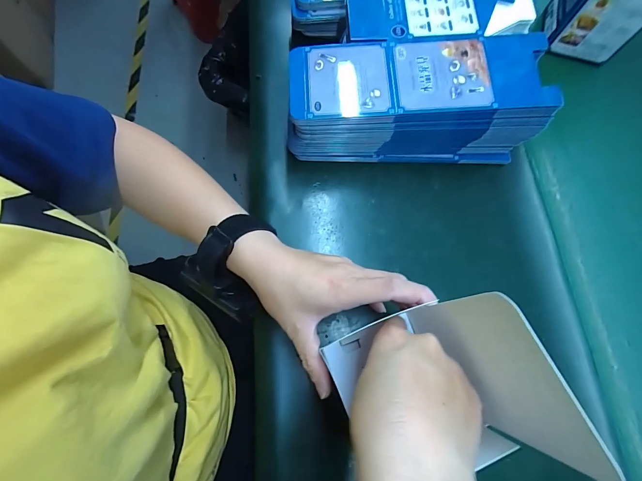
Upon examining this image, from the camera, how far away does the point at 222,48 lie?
2.181ft

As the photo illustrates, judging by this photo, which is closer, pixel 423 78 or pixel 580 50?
pixel 423 78

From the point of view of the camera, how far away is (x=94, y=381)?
7.27 inches

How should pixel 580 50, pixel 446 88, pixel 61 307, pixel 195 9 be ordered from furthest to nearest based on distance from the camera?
1. pixel 195 9
2. pixel 580 50
3. pixel 446 88
4. pixel 61 307

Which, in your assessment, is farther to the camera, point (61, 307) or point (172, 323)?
point (172, 323)

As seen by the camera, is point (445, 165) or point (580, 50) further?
point (580, 50)

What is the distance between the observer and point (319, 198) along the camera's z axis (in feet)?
1.117

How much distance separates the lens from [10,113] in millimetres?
202

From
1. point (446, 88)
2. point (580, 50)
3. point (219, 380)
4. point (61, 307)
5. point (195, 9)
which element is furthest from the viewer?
point (195, 9)

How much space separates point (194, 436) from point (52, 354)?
0.676 feet

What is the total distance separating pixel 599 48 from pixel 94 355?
0.594 m

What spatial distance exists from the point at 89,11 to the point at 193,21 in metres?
0.456

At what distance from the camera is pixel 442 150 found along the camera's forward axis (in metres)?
0.338

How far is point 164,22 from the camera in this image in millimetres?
1315

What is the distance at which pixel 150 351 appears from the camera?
0.907ft

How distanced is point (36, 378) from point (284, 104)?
33.9 cm

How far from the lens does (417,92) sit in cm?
28.2

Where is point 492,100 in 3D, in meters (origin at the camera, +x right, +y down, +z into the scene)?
(0.152, -0.125, 0.275)

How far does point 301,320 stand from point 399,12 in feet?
1.003

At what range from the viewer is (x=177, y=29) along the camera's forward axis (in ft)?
4.293

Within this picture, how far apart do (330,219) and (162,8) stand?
4.989 feet

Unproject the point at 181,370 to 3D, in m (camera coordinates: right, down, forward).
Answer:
(-0.145, 0.136, 0.322)

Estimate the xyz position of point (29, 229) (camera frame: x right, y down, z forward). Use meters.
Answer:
(-0.158, -0.006, 0.169)
